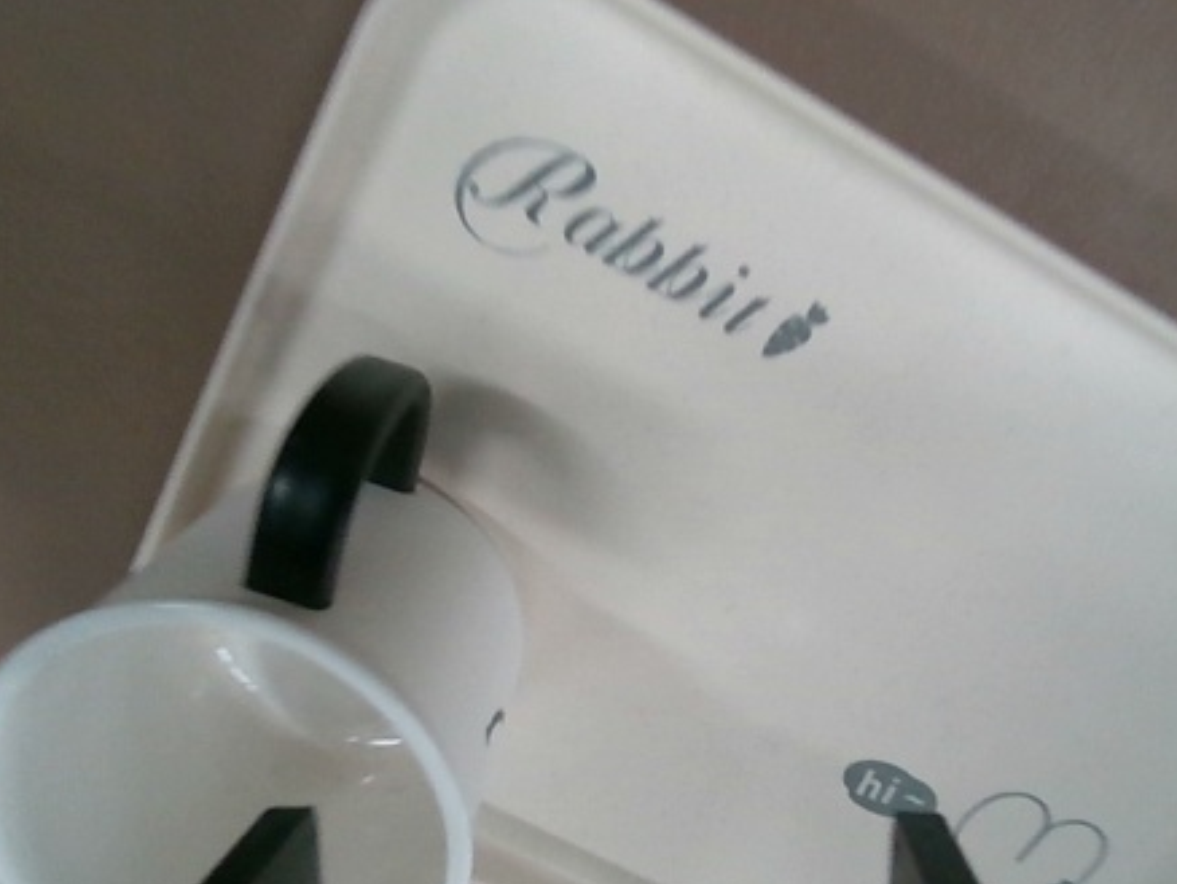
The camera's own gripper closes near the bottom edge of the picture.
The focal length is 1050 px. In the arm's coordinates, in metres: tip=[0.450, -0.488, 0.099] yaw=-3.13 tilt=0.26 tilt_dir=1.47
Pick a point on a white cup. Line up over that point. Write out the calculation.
White cup: pixel (235, 767)
Spot straight below the gripper: (639, 588)
Gap right in the image ≈ -0.100 m
Gap up in the image ≈ -0.038 m
Image right, in the arm's axes = (cos(yaw), sin(yaw)) = (cos(-3.13), sin(-3.13)) = (-1.000, -0.012)
Image up, in the arm's axes = (-sin(yaw), cos(yaw)) = (0.012, -1.000)
Move = gap right × image right + gap up × image up = -0.100 × (-1.000, -0.012) + (-0.038) × (0.012, -1.000) = (0.100, 0.039) m
Target = tip + move = (0.450, -0.488) + (0.100, 0.039) = (0.550, -0.449) m
Distance to move = √(0.100² + 0.039²) = 0.107 m
Lined up to begin with (within 0.02 m)? 0.107 ≥ 0.02, so no
